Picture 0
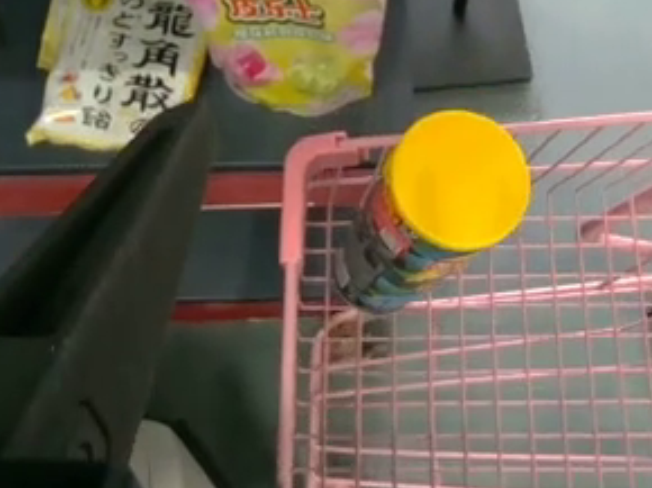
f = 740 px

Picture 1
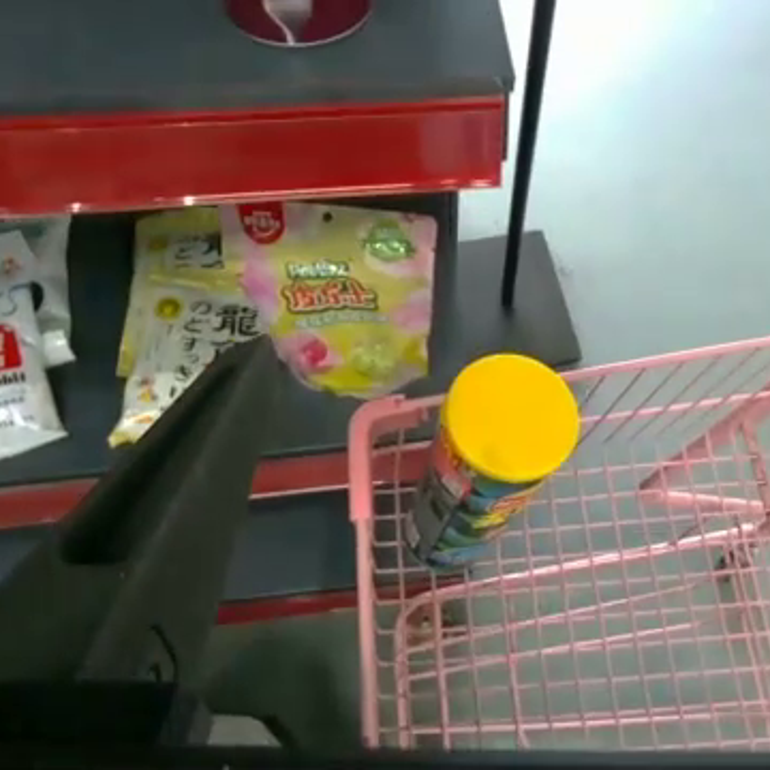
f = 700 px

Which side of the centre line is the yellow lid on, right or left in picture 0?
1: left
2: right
2
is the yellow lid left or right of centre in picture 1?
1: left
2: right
2
